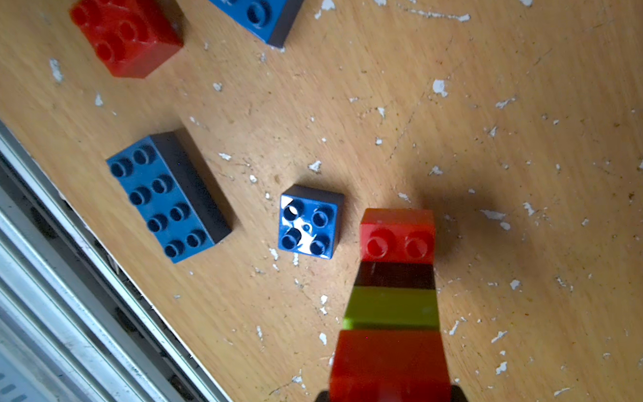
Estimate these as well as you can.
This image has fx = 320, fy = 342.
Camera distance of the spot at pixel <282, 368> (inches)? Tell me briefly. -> About 9.5 inches from the camera.
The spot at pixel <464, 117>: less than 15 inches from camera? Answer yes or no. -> Yes.
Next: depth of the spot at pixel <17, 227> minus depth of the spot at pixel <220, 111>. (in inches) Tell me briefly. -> 2.4 inches, approximately.
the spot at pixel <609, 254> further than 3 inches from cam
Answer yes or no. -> Yes.
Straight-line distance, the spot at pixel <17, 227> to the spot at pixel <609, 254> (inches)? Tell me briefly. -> Roughly 14.8 inches.
